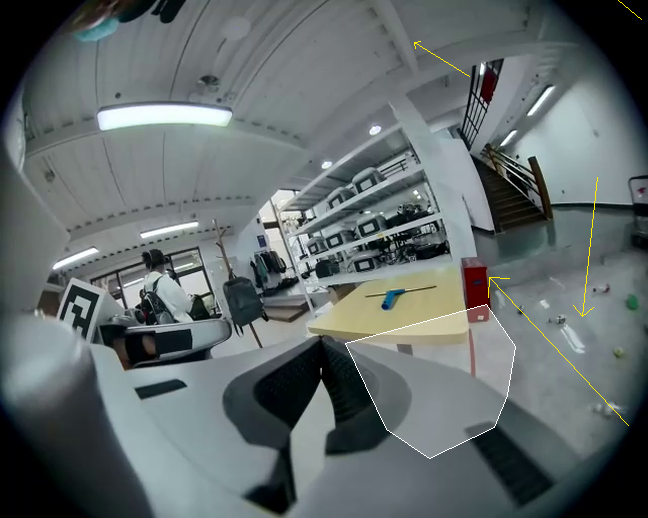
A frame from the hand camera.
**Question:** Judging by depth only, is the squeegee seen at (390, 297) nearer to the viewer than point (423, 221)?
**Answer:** Yes

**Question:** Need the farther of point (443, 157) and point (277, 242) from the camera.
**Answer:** Point (277, 242)

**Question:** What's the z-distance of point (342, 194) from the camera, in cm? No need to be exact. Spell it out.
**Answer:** One hundred sixty-four centimetres

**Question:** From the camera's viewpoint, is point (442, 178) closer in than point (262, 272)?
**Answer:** Yes

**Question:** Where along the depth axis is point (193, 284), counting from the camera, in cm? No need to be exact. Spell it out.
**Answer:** Three hundred seventy-four centimetres

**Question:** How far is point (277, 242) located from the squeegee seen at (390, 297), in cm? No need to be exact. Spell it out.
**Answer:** Five hundred sixty-eight centimetres

